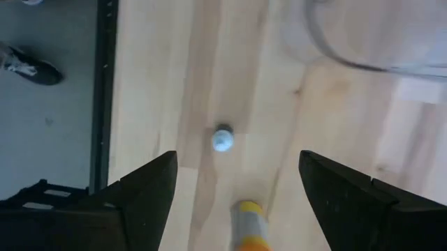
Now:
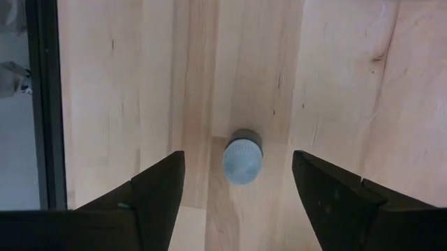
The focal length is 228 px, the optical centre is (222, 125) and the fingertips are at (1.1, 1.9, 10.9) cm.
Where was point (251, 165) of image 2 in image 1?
[227, 143]
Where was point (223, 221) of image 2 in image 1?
[208, 176]
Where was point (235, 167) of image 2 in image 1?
[218, 145]
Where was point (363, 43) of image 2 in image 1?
[290, 83]
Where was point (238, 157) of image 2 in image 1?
[219, 139]
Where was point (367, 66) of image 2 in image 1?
[291, 96]
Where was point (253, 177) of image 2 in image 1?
[228, 149]
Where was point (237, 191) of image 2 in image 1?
[217, 159]
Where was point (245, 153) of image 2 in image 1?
[224, 137]
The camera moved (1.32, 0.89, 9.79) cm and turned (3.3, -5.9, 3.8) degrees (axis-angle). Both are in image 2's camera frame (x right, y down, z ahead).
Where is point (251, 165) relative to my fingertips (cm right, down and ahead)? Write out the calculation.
Match in image 1: (227, 143)
Lens distortion: small
Without the rotation = (227, 143) rotated by (-3.3, 5.9, -3.8) degrees = (252, 155)
Shift in y = 155 - 165 = -10 px
Pixels from centre = 155 - 125 = 30 px
Depth = (focal length * move down - pixels from centre * move ahead) / shift = (228 * 0.89 - 30 * 9.79) / (-10) = (202.92 - 293.7) / (-10) = -90.78 / (-10) = 9.1 cm
Right of the camera = (x - centre x) * depth / focal length = (251 - 222) * 9.1 / 228 = 1.2 cm
Down from the camera = (y - centre y) * depth / focal length = (165 - 125) * 9.1 / 228 = 1.6 cm
Offset = (right, down, depth) - fingertips = (1.2, 1.6, 9.1) - (1.1, 1.9, 10.9) = (0.1, -0.3, -1.8) cm
Would closing now pinch that exact spot? yes
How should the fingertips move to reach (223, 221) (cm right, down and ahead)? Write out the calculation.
Match in image 1: (208, 176)
Lens distortion: small
Without the rotation = (208, 176) rotated by (-3.3, 5.9, -3.8) degrees = (235, 190)
Shift in y = 190 - 221 = -31 px
Pixels from centre = 190 - 125 = 65 px
Depth = (focal length * move down - pixels from centre * move ahead) / shift = (228 * 0.89 - 65 * 9.79) / (-31) = (202.92 - 636.35) / (-31) = -433.43 / (-31) = 14.0 cm
Right of the camera = (x - centre x) * depth / focal length = (223 - 222) * 14.0 / 228 = 0.1 cm
Down from the camera = (y - centre y) * depth / focal length = (221 - 125) * 14.0 / 228 = 5.9 cm
Offset = (right, down, depth) - fingertips = (0.1, 5.9, 14.0) - (1.1, 1.9, 10.9) = (-1.0, 4.0, 3.1) cm
Would closing now pinch that exact spot? no
